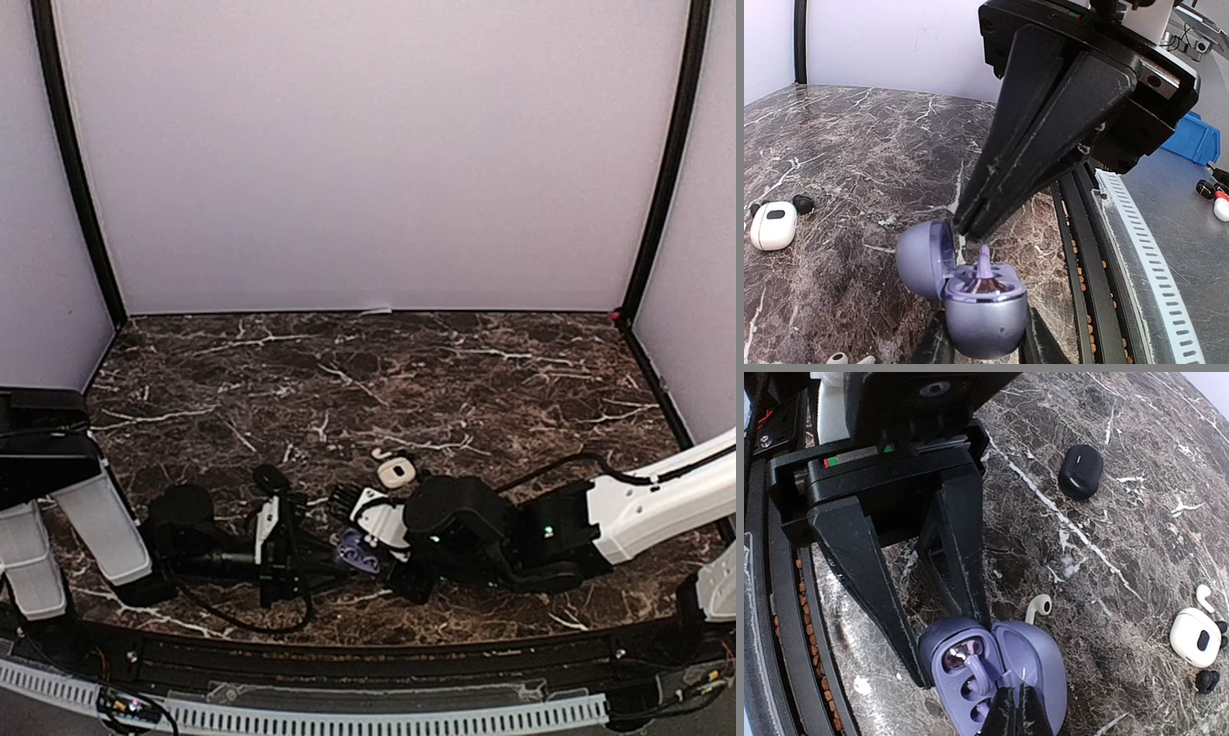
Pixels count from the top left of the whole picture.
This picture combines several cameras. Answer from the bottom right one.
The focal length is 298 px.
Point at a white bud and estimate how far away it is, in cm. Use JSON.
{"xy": [1040, 605], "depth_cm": 20.6}
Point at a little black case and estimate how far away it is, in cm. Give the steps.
Position in the image: (1080, 471)
Edge pixels: (1061, 465), (1101, 478)
Size in pixels = sqrt((1101 - 1061)^2 + (478 - 465)^2) = 42 px
Physical size: about 4.0 cm
Depth = focal length * physical size / size in pixels = 298 * 4.0 / 42 = 28.4 cm
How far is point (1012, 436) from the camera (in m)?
0.297
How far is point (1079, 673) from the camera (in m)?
0.202
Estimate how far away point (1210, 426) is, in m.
0.422
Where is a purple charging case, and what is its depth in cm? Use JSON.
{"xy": [1031, 664], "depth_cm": 9.7}
